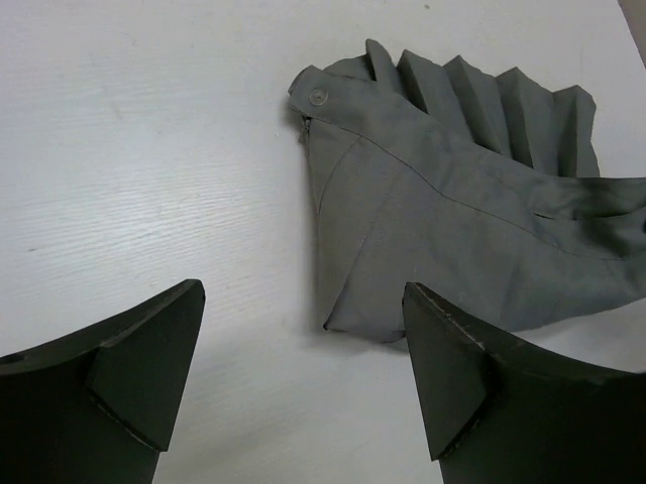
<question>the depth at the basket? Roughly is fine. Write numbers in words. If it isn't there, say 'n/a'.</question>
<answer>n/a</answer>
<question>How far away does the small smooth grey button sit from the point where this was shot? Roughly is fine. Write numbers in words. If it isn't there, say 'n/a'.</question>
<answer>Thirty-one centimetres</answer>
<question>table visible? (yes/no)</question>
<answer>Yes</answer>
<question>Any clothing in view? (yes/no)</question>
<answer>Yes</answer>
